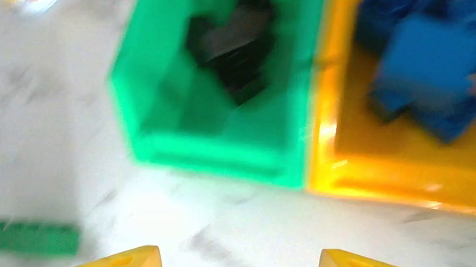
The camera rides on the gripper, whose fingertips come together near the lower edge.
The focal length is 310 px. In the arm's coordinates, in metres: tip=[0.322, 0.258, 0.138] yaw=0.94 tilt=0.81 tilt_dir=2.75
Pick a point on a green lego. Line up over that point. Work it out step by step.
Green lego: pixel (40, 239)
Spot straight below the gripper: (286, 260)
Gap right in the image ≈ -0.168 m
Gap up in the image ≈ 0.012 m
Image right, in the arm's axes = (cos(yaw), sin(yaw)) = (cos(0.94), sin(0.94)) = (0.590, 0.808)
Image up, in the arm's axes = (-sin(yaw), cos(yaw)) = (-0.808, 0.590)
Move = gap right × image right + gap up × image up = -0.168 × (0.590, 0.808) + 0.012 × (-0.808, 0.590) = (-0.109, -0.129) m
Goal = tip + move = (0.322, 0.258) + (-0.109, -0.129) = (0.213, 0.129) m
Distance to move = √((-0.109)² + (-0.129)²) = 0.169 m
Lined up before moving (within 0.02 m)? 0.169 ≥ 0.02, so no
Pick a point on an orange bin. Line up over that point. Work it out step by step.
Orange bin: pixel (364, 158)
Spot straight below the gripper: (286, 260)
Gap right in the image ≈ 0.050 m
Gap up in the image ≈ 0.052 m
Image right, in the arm's axes = (cos(yaw), sin(yaw)) = (cos(0.94), sin(0.94)) = (0.590, 0.808)
Image up, in the arm's axes = (-sin(yaw), cos(yaw)) = (-0.808, 0.590)
Move = gap right × image right + gap up × image up = 0.050 × (0.590, 0.808) + 0.052 × (-0.808, 0.590) = (-0.013, 0.071) m
Goal = tip + move = (0.322, 0.258) + (-0.013, 0.071) = (0.309, 0.329) m
Distance to move = √((-0.013)² + 0.071²) = 0.072 m
Lined up before moving (within 0.02 m)? 0.072 ≥ 0.02, so no
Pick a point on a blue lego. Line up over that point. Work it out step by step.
Blue lego: pixel (432, 55)
Spot straight below the gripper: (286, 260)
Gap right in the image ≈ 0.085 m
Gap up in the image ≈ 0.097 m
Image right, in the arm's axes = (cos(yaw), sin(yaw)) = (cos(0.94), sin(0.94)) = (0.590, 0.808)
Image up, in the arm's axes = (-sin(yaw), cos(yaw)) = (-0.808, 0.590)
Move = gap right × image right + gap up × image up = 0.085 × (0.590, 0.808) + 0.097 × (-0.808, 0.590) = (-0.028, 0.126) m
Goal = tip + move = (0.322, 0.258) + (-0.028, 0.126) = (0.294, 0.384) m
Distance to move = √((-0.028)² + 0.126²) = 0.129 m
Lined up before moving (within 0.02 m)? 0.129 ≥ 0.02, so no
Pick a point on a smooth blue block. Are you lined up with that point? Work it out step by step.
Smooth blue block: pixel (446, 128)
Spot straight below the gripper: (286, 260)
Gap right in the image ≈ 0.102 m
Gap up in the image ≈ 0.074 m
Image right, in the arm's axes = (cos(yaw), sin(yaw)) = (cos(0.94), sin(0.94)) = (0.590, 0.808)
Image up, in the arm's axes = (-sin(yaw), cos(yaw)) = (-0.808, 0.590)
Move = gap right × image right + gap up × image up = 0.102 × (0.590, 0.808) + 0.074 × (-0.808, 0.590) = (0.000, 0.126) m
Goal = tip + move = (0.322, 0.258) + (0.000, 0.126) = (0.322, 0.384) m
Distance to move = √(0.000² + 0.126²) = 0.126 m
Lined up (within 0.02 m)? 0.126 ≥ 0.02, so no
